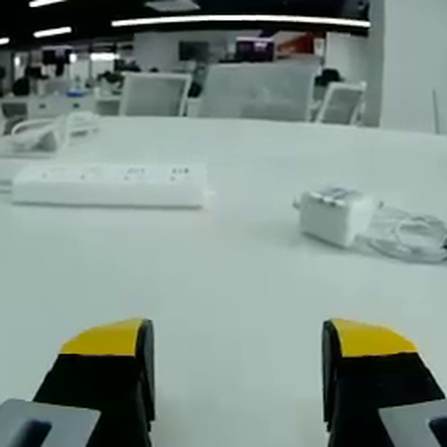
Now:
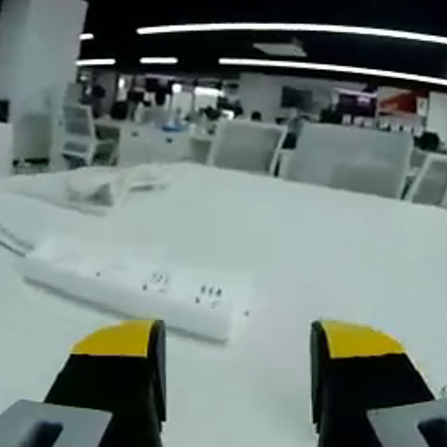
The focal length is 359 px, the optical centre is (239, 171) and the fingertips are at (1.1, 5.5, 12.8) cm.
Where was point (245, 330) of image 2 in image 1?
[215, 202]
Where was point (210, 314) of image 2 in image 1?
[184, 189]
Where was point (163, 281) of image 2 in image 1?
[139, 171]
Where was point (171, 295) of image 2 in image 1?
[149, 180]
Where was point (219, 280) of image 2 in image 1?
[183, 166]
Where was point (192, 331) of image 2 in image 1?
[170, 204]
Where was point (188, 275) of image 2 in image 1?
[158, 165]
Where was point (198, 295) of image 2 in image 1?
[172, 175]
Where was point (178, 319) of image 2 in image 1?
[158, 198]
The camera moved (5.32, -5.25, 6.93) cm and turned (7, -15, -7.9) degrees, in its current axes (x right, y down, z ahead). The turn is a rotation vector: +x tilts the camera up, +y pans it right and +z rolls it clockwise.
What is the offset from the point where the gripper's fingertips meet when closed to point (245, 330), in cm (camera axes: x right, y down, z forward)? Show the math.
Same point in image 1: (215, 202)
Lens distortion: too large to triangulate
Depth ~ 26.9 cm
Right of the camera ~ 0.4 cm
Down from the camera ~ 12.8 cm
From the fingertips = (right, down, depth) - fingertips = (0.4, 12.8, 26.9) - (1.1, 5.5, 12.8) = (-0.7, 7.3, 14.1) cm
Between the fingers? no
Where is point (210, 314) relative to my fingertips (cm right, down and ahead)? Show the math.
Same point in image 1: (184, 189)
Lens distortion: too large to triangulate
Depth ~ 24.9 cm
Right of the camera ~ -2.1 cm
Down from the camera ~ 10.5 cm
From the fingertips = (right, down, depth) - fingertips = (-2.1, 10.5, 24.9) - (1.1, 5.5, 12.8) = (-3.2, 5.0, 12.1) cm
Between the fingers? no
